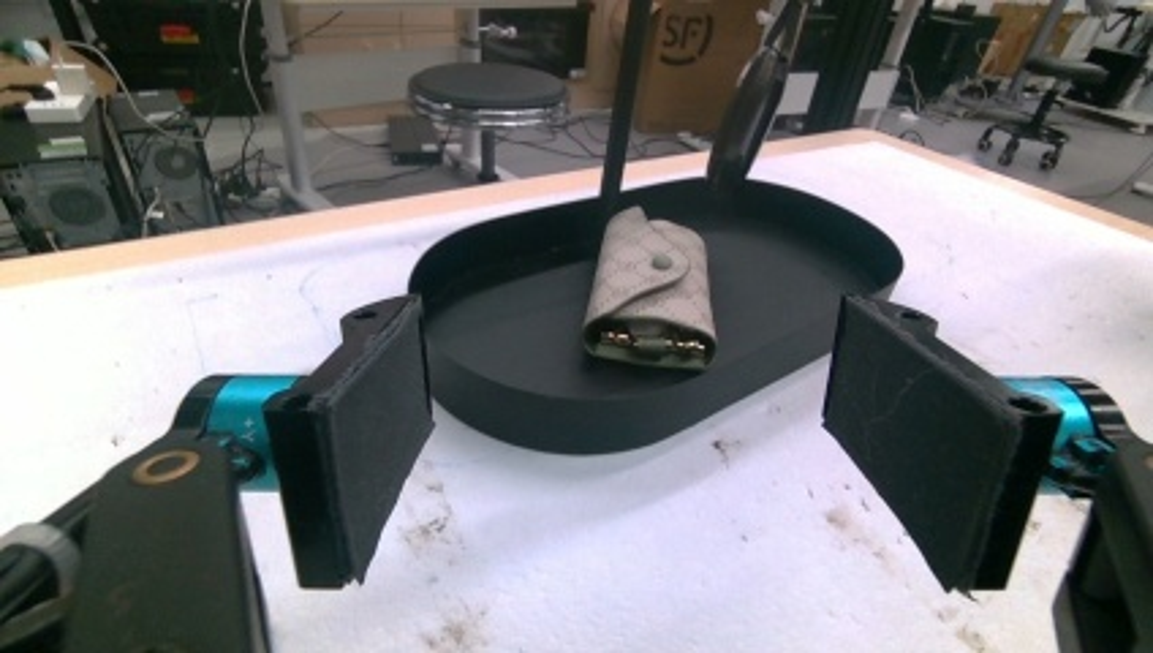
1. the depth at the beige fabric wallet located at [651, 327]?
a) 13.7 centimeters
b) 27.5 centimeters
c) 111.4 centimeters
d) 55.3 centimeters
b
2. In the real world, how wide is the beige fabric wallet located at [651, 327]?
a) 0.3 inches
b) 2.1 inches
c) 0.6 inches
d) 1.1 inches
b
